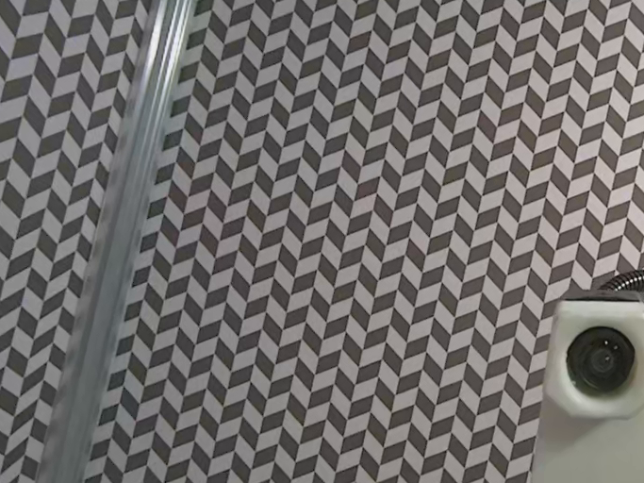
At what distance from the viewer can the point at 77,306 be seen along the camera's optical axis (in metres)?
0.900

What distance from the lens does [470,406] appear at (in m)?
0.741

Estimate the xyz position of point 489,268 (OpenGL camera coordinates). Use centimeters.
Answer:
(19.4, -3.2, -73.6)

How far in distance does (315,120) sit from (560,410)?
26.53 inches

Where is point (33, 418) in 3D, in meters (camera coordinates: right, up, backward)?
(-0.291, -0.189, -0.886)

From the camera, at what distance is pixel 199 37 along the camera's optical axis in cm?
88.3

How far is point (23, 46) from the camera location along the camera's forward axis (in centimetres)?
77.2

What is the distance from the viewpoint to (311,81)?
32.58 inches

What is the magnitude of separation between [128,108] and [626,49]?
58.7cm

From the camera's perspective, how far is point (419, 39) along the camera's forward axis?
0.777 meters

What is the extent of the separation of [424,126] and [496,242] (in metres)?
0.156

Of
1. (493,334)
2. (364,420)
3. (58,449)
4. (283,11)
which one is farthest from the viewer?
(58,449)

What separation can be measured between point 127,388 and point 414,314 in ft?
1.161

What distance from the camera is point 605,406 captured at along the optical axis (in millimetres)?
167

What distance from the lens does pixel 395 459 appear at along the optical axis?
774mm

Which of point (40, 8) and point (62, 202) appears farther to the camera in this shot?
point (62, 202)

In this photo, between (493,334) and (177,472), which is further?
(177,472)

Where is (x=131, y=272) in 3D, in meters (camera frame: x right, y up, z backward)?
(-0.203, -0.039, -0.907)

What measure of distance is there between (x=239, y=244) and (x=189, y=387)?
169 millimetres

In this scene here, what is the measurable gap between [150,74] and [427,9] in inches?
13.04

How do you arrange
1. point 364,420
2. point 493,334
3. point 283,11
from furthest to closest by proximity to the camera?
point 283,11, point 364,420, point 493,334

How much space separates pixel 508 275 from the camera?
0.727 metres

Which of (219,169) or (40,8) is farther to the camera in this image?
(219,169)
